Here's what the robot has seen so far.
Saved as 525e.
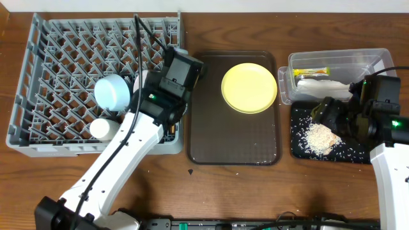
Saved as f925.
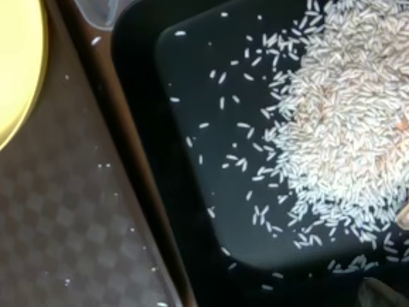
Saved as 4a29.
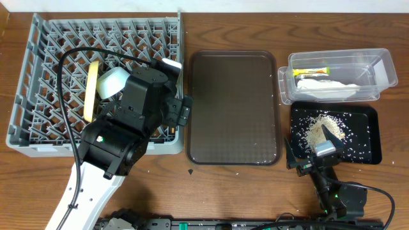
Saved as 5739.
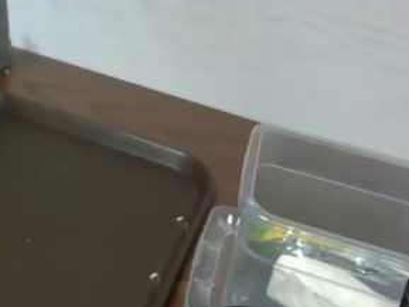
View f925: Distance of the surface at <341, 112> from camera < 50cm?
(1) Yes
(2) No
(1) Yes
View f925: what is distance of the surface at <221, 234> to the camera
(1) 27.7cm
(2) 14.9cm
(1) 27.7cm
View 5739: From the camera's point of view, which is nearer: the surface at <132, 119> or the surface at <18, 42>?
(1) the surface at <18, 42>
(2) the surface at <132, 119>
(2) the surface at <132, 119>
